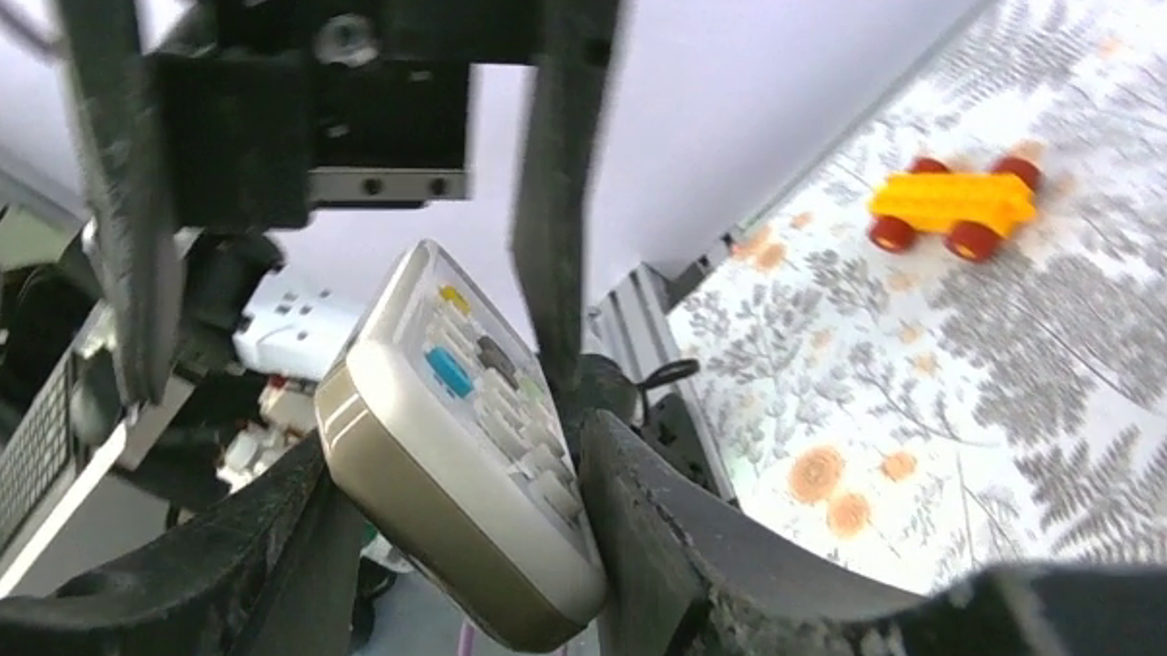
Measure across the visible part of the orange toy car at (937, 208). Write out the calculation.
Real size: about 9.9 cm
Edges: (869, 210), (1034, 207)
Size in pixels = sqrt((1034 - 869)^2 + (210 - 207)^2) = 165 px
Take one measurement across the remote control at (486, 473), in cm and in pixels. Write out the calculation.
Real size: about 4.7 cm
Edges: (357, 330), (602, 601)
Size in pixels = sqrt((602 - 357)^2 + (601 - 330)^2) = 365 px
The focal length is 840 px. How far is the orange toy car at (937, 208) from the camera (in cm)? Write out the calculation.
Distance from the camera = focal length * real size / size in pixels = 840 * 9.9 / 165 = 50.4 cm
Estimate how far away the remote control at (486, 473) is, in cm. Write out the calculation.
Distance from the camera = focal length * real size / size in pixels = 840 * 4.7 / 365 = 10.8 cm
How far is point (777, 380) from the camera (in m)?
0.589
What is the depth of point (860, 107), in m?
0.721
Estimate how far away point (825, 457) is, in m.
0.516
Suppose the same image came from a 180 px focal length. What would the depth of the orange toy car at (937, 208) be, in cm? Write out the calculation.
Distance from the camera = focal length * real size / size in pixels = 180 * 9.9 / 165 = 10.8 cm
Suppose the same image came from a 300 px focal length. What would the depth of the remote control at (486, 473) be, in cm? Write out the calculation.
Distance from the camera = focal length * real size / size in pixels = 300 * 4.7 / 365 = 3.9 cm
